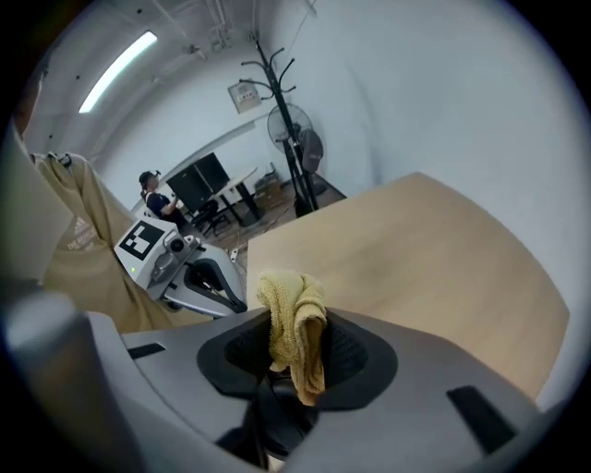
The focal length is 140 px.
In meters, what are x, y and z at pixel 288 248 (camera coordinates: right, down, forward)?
(-0.031, 0.044, 0.541)

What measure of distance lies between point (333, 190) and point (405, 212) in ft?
7.120

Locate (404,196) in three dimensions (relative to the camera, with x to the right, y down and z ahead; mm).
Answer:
(500, -187, 539)

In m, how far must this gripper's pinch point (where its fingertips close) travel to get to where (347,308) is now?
0.282

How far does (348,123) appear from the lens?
3.755 ft

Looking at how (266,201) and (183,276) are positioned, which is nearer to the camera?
(183,276)

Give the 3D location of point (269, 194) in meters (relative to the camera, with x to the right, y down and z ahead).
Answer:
(-0.637, -0.984, 3.149)

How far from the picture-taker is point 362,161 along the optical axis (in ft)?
4.187

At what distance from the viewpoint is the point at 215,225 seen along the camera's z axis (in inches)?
113.39

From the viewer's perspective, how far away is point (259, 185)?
311.8 cm

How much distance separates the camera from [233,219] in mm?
2931

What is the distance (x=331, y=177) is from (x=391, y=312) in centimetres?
245.5

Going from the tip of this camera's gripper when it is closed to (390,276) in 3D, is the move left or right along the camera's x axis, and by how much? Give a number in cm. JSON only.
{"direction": "right", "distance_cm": 26.3}

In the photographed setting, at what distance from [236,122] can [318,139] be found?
2.768 m

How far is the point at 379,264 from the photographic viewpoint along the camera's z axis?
0.371m

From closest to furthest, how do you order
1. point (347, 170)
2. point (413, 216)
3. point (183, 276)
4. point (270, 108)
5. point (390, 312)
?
point (183, 276) → point (390, 312) → point (413, 216) → point (347, 170) → point (270, 108)

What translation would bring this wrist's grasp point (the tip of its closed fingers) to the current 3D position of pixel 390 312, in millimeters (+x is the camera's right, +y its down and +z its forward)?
(230, 129, 168)

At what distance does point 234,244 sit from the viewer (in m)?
2.231

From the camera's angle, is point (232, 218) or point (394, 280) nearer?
point (394, 280)

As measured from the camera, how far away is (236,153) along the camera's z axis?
2.807m

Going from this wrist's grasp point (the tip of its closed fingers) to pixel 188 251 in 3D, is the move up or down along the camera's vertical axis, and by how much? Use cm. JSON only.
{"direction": "up", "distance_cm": 3.3}

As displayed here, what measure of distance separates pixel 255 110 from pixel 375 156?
2.876 m

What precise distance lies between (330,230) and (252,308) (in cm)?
39.1

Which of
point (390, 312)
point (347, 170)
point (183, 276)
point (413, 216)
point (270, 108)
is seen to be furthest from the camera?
point (270, 108)

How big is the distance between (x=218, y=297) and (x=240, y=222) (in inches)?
107.98

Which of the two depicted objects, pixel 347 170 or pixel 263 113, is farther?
pixel 263 113

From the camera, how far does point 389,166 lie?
94.2cm
